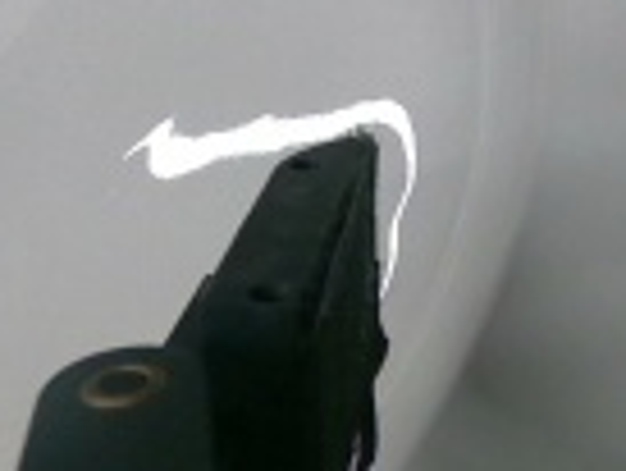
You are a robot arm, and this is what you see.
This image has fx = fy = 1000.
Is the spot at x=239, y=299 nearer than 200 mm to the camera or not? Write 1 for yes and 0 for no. 1
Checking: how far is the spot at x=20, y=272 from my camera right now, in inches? Maybe 6.9 in.
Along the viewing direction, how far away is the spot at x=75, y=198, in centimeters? The spot at x=75, y=198 sits about 17.4 cm away.
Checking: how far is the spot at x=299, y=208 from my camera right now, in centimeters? It's 8.7 cm away.
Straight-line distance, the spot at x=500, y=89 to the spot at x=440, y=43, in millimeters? I get 19 mm.
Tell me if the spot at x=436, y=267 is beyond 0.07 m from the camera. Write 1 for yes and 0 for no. 1
